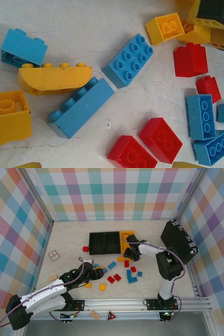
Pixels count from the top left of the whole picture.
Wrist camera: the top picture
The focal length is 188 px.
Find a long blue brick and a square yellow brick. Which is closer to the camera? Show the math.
Long blue brick: pixel (81, 107), depth: about 16.6 cm
Square yellow brick: pixel (6, 116), depth: about 13.7 cm
Depths: 13.7 < 16.6
Closer: square yellow brick
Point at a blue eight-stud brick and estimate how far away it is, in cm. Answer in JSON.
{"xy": [128, 59], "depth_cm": 20.7}
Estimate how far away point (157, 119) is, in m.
0.23
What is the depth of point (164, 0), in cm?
28.5
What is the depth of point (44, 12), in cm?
19.2
